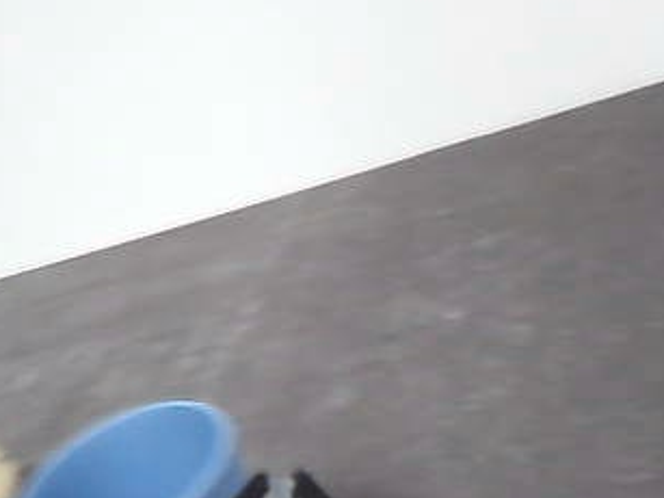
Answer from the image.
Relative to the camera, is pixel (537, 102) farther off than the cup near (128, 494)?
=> Yep
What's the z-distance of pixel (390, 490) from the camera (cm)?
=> Roughly 44.1 cm from the viewpoint.
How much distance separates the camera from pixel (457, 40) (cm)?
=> Maybe 76.1 cm.
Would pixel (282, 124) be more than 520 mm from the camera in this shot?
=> Yep
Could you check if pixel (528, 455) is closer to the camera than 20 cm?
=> Nope
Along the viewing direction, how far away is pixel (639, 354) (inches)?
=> Depth: 18.3 in.
